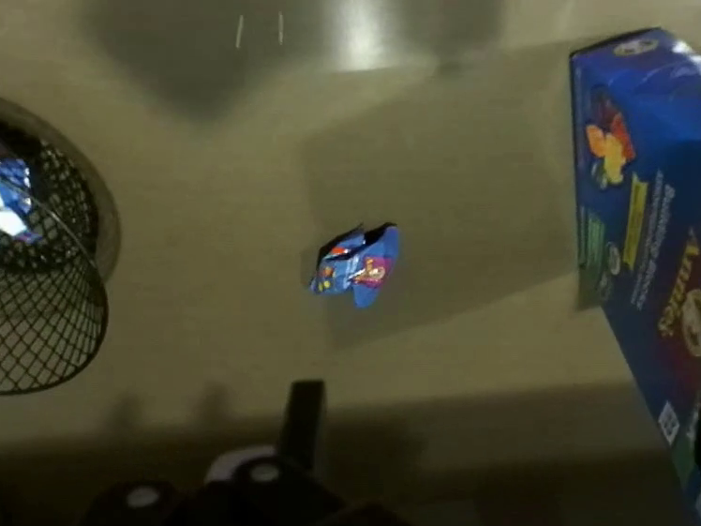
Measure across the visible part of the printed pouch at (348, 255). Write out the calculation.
Physical span ≈ 5.6 cm
Endpoints: (321, 247), (391, 270)
Span in pixels = √((391 − 321)² + (270 − 247)²) = 74 px
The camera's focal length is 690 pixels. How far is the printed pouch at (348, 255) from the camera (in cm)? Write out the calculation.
Distance from the camera = focal length × physical span ÷ span in pixels = 690 × 5.6 ÷ 74 = 52.2 cm
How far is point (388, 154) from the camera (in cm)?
46.4
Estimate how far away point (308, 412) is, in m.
0.143
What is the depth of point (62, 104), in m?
0.420
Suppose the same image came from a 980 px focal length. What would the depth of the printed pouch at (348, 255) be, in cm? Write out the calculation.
Distance from the camera = focal length × physical span ÷ span in pixels = 980 × 5.6 ÷ 74 = 74.2 cm
